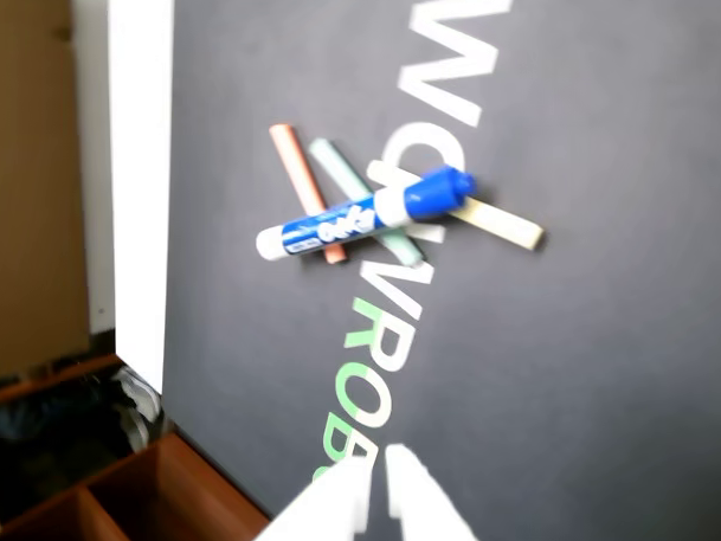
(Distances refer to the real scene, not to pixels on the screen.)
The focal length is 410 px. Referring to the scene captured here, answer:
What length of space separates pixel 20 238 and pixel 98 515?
4.853ft

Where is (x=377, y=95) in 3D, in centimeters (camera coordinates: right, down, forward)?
(0.8, -8.4, 19.8)

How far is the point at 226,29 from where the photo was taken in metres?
0.242

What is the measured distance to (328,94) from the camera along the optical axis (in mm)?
213

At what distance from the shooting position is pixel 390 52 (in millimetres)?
190

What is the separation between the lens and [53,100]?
0.384 metres

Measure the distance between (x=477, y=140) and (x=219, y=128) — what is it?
0.554 ft

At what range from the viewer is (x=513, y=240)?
167 millimetres

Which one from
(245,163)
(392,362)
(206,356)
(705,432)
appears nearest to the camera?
(705,432)

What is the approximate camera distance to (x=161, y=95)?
0.949 ft

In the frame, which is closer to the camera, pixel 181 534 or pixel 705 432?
pixel 705 432

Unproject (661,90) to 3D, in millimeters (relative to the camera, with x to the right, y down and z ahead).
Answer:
(102, -61, 139)

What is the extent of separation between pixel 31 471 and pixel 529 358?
237.6cm

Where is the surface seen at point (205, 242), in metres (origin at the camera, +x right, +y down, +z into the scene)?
(-0.112, -0.020, 0.297)

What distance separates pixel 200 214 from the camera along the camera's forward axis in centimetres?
29.4

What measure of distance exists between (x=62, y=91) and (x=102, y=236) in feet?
0.503

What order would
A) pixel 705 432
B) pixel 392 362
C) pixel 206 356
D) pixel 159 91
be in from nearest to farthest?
pixel 705 432
pixel 392 362
pixel 159 91
pixel 206 356

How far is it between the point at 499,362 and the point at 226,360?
0.683ft

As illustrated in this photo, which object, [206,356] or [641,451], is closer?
[641,451]

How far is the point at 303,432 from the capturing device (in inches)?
11.04

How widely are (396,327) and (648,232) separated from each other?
0.119 m

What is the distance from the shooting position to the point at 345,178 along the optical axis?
20.8cm

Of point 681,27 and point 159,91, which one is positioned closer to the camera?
point 681,27
